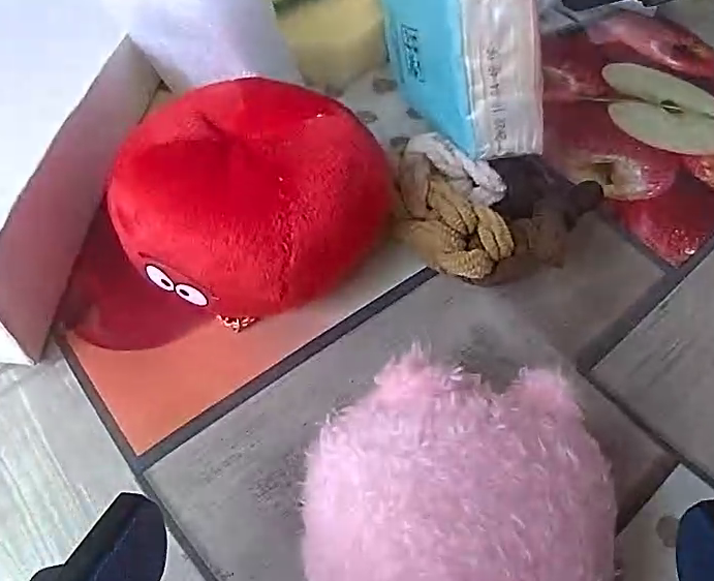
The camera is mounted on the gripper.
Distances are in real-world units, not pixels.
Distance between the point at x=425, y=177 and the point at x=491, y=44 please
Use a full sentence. In the real scene, the point at x=425, y=177 and the point at x=491, y=44 are separated by 4.0 cm, point to point.
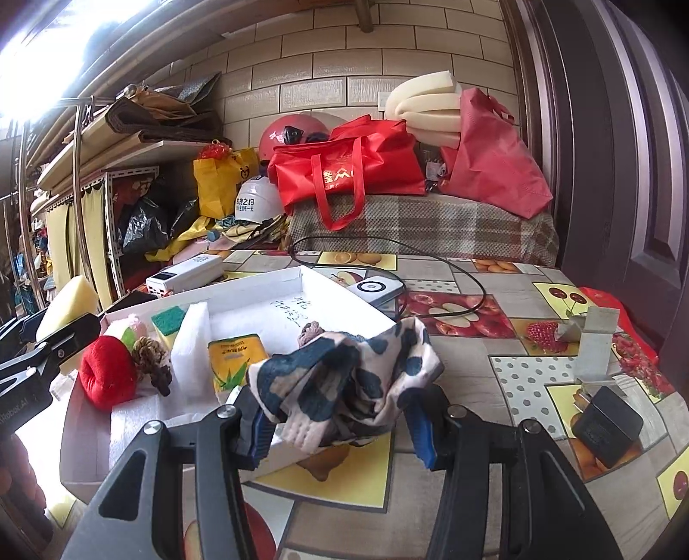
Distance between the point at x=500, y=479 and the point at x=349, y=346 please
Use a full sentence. In the real scene, the point at x=500, y=479 and the point at x=349, y=346 are separated by 16.5 cm, point to point.
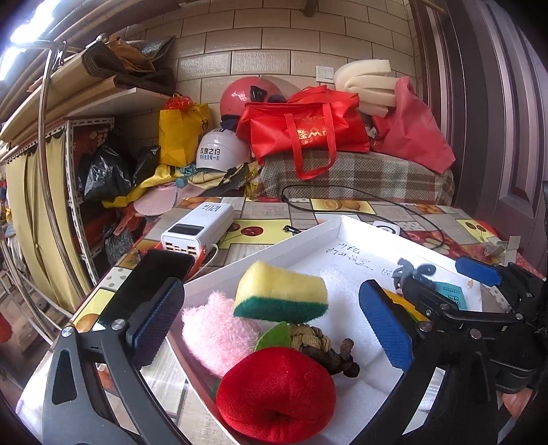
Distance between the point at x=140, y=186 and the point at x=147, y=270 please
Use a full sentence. In the real scene, the point at x=140, y=186 and the point at x=147, y=270 are separated by 59.1 cm, point to point.
